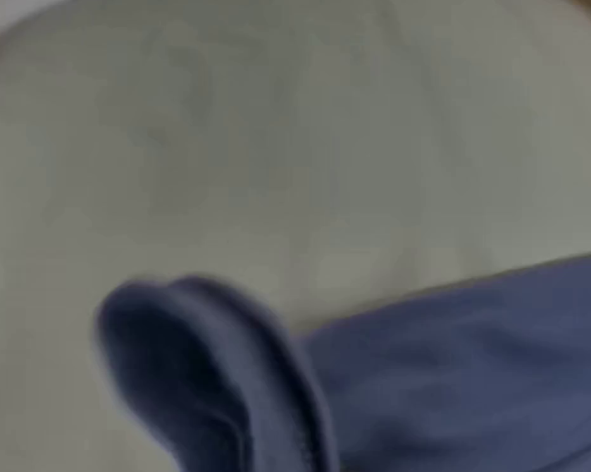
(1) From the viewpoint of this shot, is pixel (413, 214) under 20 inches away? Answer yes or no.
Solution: yes
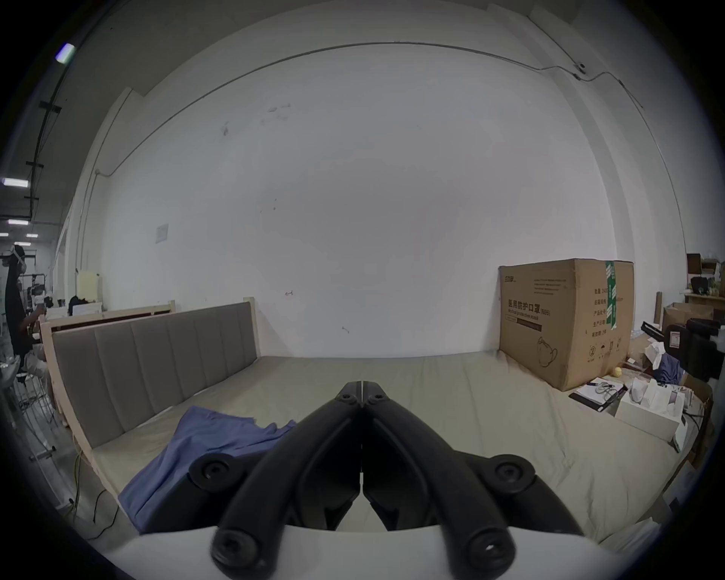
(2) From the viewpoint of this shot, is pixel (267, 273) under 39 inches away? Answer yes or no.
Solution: no
